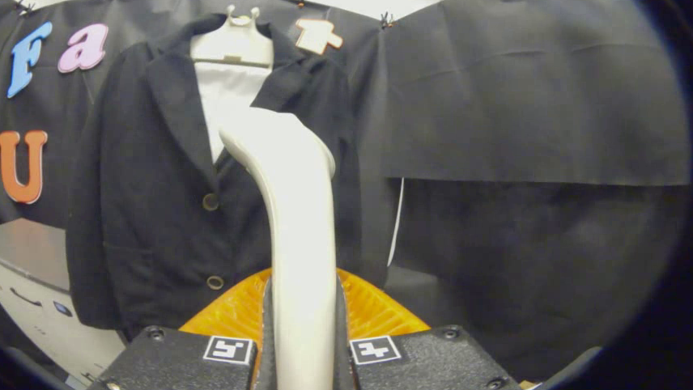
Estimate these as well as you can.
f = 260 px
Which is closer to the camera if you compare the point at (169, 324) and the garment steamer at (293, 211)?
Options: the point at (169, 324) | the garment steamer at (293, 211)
the garment steamer at (293, 211)
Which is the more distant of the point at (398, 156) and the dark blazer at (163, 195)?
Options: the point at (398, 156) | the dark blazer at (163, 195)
the point at (398, 156)
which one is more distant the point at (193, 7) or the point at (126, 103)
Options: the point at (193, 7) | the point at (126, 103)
the point at (193, 7)
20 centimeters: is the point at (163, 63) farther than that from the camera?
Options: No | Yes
Yes
